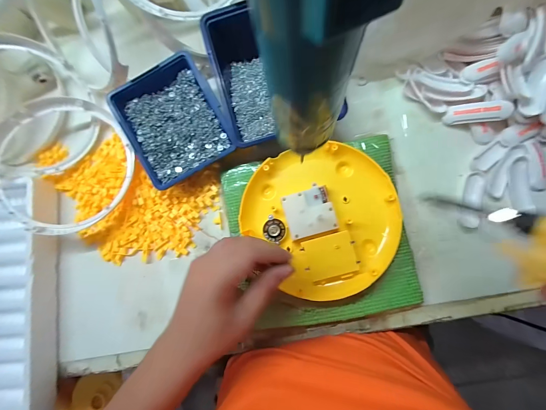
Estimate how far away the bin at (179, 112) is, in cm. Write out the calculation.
Edges: (145, 71), (201, 169)
Actual span ≈ 15.0 cm
Span in pixels = √((201 - 145)² + (169 - 71)²) = 113 px
Focal length ≈ 250 px
Distance = focal length · actual span / span in pixels = 250 · 15.0 / 113 = 33.2 cm
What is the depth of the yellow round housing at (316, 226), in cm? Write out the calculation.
Edges: (238, 221), (402, 221)
Actual span ≈ 19.9 cm
Span in pixels = 402 - 238 = 164 px
Distance = focal length · actual span / span in pixels = 250 · 19.9 / 164 = 30.3 cm
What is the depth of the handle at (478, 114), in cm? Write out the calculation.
Edges: (442, 116), (514, 109)
Actual span ≈ 9.0 cm
Span in pixels = √((514 - 442)² + (116 - 109)²) = 72 px
Distance = focal length · actual span / span in pixels = 250 · 9.0 / 72 = 31.2 cm
